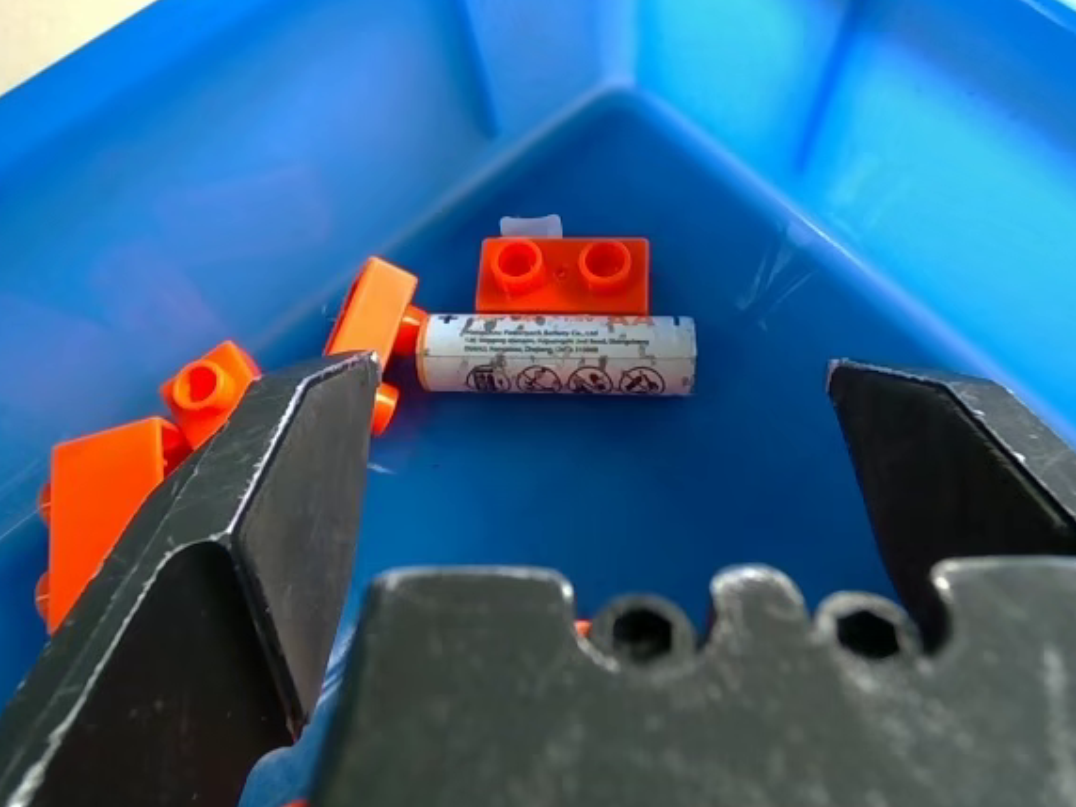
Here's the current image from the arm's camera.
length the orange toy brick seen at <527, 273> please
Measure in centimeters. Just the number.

3.2

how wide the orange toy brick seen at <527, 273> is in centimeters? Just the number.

1.5

